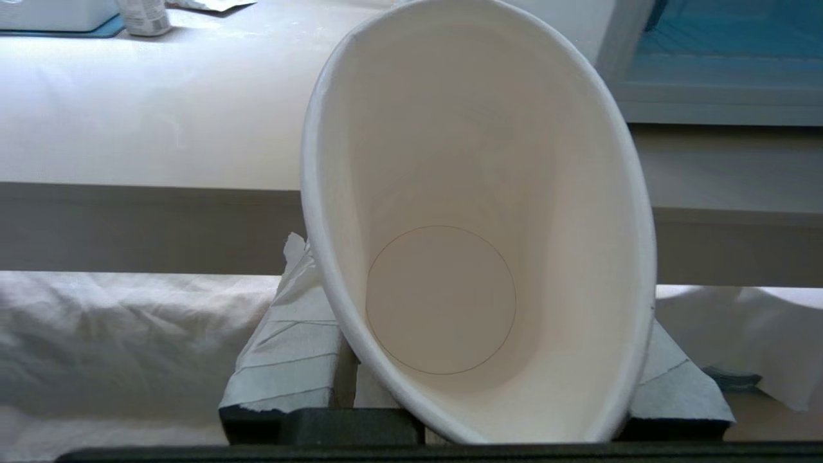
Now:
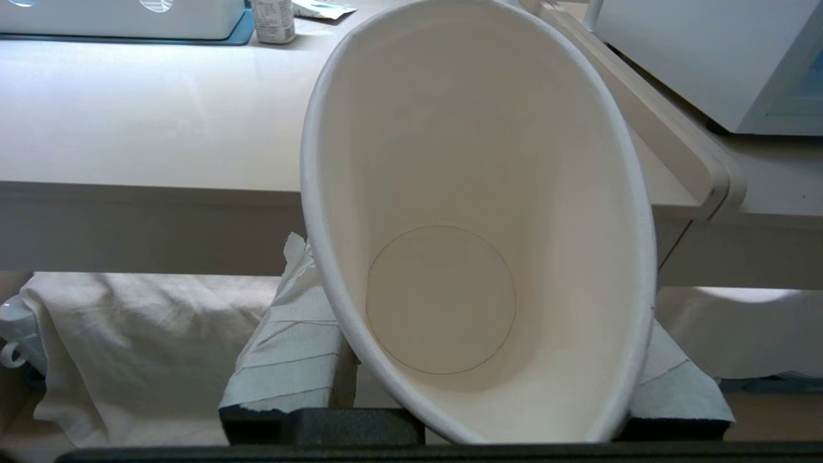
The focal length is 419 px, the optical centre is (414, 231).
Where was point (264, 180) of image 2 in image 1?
[35, 173]
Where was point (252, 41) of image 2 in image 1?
[122, 33]
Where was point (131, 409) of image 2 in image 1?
[25, 409]
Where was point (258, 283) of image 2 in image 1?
[154, 281]
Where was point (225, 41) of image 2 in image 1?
[90, 33]
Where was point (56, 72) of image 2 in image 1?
out of view
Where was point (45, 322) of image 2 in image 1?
out of view
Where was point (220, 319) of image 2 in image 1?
[109, 317]
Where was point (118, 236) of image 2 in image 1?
out of view
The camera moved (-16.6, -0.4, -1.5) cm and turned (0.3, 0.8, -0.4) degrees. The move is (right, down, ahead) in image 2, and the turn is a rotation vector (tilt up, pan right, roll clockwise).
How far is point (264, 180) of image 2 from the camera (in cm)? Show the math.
Same point in image 1: (35, 173)
Lens distortion: small
Without the rotation = (35, 173) rotated by (-0.3, -0.8, 0.4) degrees = (25, 172)
Shift in x = 25 - 264 = -239 px
Pixels from centre = 25 - 414 = -389 px
Depth = (focal length * move right - pixels from centre * move ahead) / shift = (419 * (-16.6) - (-389) * (-1.5)) / (-239) = (-6955.4 - 583.5) / (-239) = -7538.9 / (-239) = 31.5 cm
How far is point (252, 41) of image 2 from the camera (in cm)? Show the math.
Same point in image 1: (122, 33)
Lens distortion: small
Without the rotation = (122, 33) rotated by (-0.3, -0.8, 0.4) degrees = (115, 32)
Shift in x = 115 - 252 = -137 px
Pixels from centre = 115 - 414 = -299 px
Depth = (focal length * move right - pixels from centre * move ahead) / shift = (419 * (-16.6) - (-299) * (-1.5)) / (-137) = (-6955.4 - 448.5) / (-137) = -7403.9 / (-137) = 54.0 cm
